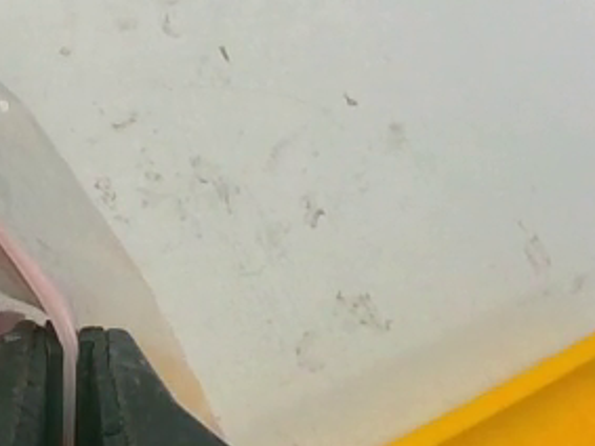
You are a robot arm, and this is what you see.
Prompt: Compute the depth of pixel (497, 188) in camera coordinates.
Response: roughly 0.667 metres

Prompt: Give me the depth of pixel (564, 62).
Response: roughly 0.748 metres

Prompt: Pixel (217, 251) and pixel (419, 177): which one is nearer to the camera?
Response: pixel (217, 251)

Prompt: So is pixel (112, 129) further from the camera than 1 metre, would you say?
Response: no

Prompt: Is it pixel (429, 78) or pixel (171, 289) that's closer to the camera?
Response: pixel (171, 289)

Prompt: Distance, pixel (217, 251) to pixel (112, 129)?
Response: roughly 0.100 metres

